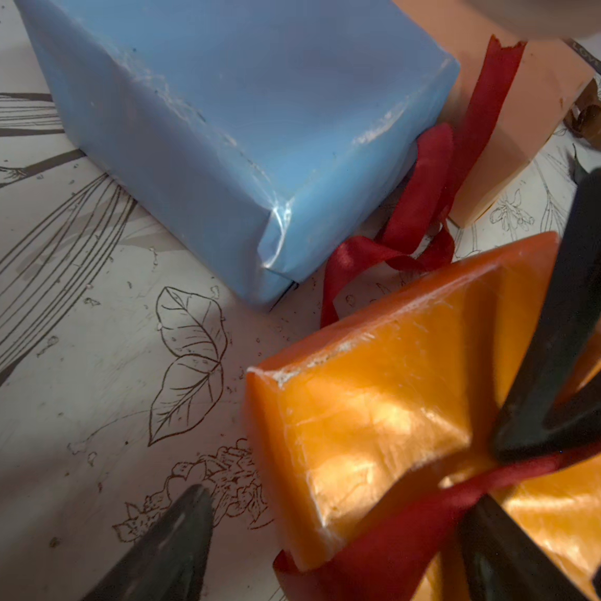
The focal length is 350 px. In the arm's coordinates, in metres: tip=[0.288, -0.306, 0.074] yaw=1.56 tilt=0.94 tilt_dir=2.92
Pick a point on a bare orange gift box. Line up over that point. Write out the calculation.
Bare orange gift box: at (372, 405)
Where the gripper would land: (336, 506)
Offset right in the image ≈ 0.006 m
Offset up in the image ≈ 0.023 m
Image right, in the arm's axes = (cos(yaw), sin(yaw)) = (cos(1.56), sin(1.56)) = (0.011, 1.000)
Image up, in the arm's axes = (-sin(yaw), cos(yaw)) = (-1.000, 0.011)
Move = offset right * image right + offset up * image up = 0.006 * (0.011, 1.000) + 0.023 * (-1.000, 0.011) = (-0.023, 0.006) m
Target = tip + move = (0.288, -0.306) + (-0.023, 0.006) = (0.265, -0.300) m
Length of the move = sqrt((-0.023)^2 + 0.006^2) = 0.024 m
Lined up to begin with (within 0.02 m)? 0.024 >= 0.02, so no
